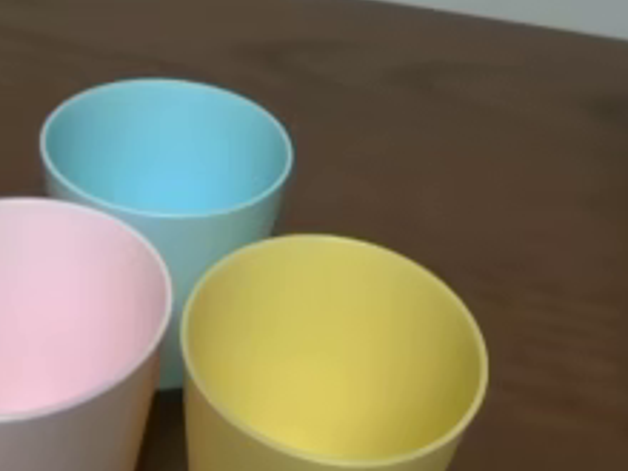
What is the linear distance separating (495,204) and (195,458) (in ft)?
0.79

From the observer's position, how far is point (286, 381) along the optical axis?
0.923 ft

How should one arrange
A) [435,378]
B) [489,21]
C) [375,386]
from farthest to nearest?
[489,21], [375,386], [435,378]

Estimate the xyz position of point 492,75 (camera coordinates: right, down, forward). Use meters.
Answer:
(0.105, -0.094, 0.536)

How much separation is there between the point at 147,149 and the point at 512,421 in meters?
0.16

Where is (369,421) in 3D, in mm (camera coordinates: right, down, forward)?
(17, 54, 279)

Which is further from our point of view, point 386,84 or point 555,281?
point 386,84

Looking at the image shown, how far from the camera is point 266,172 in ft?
0.99

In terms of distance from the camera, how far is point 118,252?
25.1 centimetres

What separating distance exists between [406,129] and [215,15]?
0.15 meters

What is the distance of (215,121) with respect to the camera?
0.32 metres

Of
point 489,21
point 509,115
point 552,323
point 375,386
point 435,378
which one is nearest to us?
point 435,378

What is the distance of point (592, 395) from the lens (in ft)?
1.14

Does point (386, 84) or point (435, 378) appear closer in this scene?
point (435, 378)

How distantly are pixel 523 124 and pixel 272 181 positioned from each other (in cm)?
24.1

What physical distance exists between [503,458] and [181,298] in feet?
0.41

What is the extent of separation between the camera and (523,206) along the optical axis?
43.6cm

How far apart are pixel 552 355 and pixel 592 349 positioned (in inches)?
0.72

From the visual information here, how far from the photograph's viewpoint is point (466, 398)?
22.4 centimetres

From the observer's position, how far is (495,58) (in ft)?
1.82

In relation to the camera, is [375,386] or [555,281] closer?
[375,386]

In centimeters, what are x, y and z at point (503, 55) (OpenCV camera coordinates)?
(11.7, -11.1, 55.9)

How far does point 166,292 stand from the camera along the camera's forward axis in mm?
233
